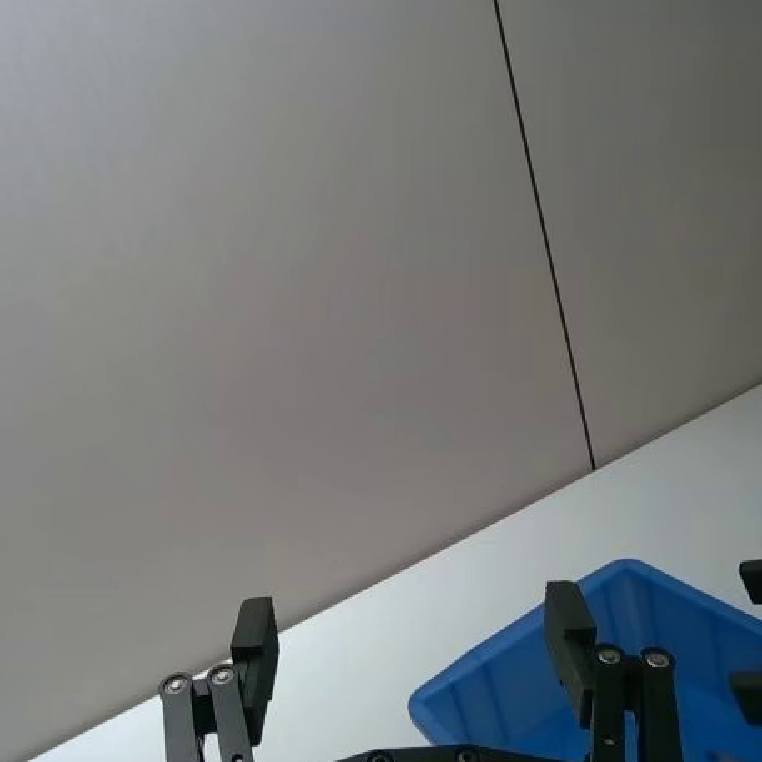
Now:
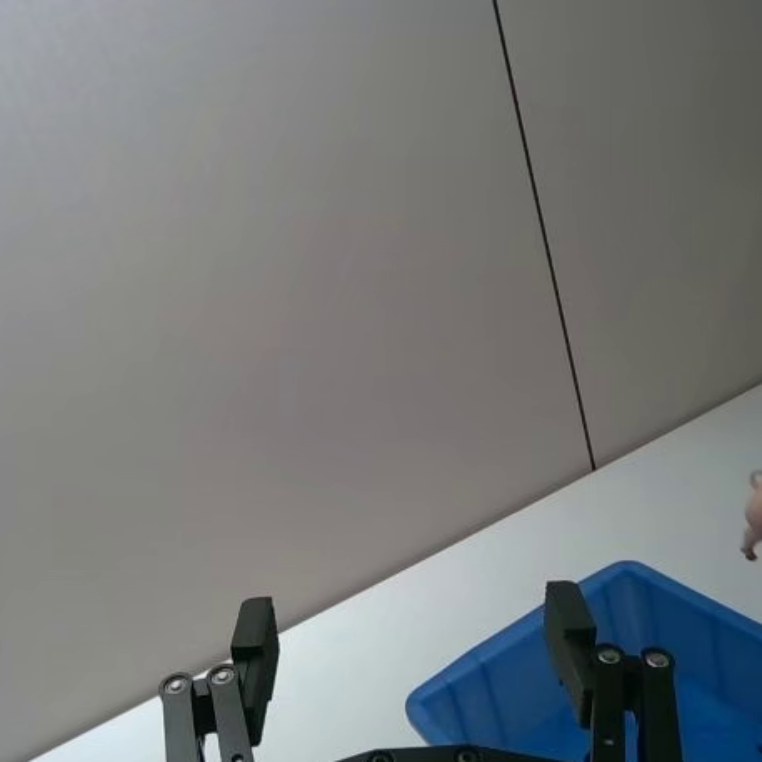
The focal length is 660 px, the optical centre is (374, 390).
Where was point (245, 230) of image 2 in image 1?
[246, 229]
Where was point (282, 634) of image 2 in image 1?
[282, 634]
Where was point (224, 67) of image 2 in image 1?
[224, 66]
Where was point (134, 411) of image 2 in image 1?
[134, 409]
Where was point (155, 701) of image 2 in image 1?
[155, 700]
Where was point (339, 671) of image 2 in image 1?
[339, 670]
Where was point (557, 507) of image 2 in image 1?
[558, 507]
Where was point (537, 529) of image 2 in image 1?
[538, 528]
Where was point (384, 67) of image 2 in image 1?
[384, 66]
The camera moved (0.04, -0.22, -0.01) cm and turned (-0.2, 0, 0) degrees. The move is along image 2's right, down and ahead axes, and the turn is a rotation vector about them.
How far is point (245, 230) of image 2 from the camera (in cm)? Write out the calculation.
In image 1: (246, 229)
Lens distortion: small
Without the rotation = (246, 229) rotated by (0.2, 0, 0) degrees = (246, 227)
Disparity in y = 227 - 230 = -3 px, too small to triangulate
Estimated depth ≈ 51.0 cm
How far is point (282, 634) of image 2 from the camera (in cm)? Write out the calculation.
In image 1: (282, 634)
Lens distortion: small
Without the rotation = (282, 634) rotated by (0.2, 0, 0) degrees = (282, 631)
Disparity in y = 631 - 634 = -3 px, too small to triangulate
Estimated depth ≈ 56.7 cm
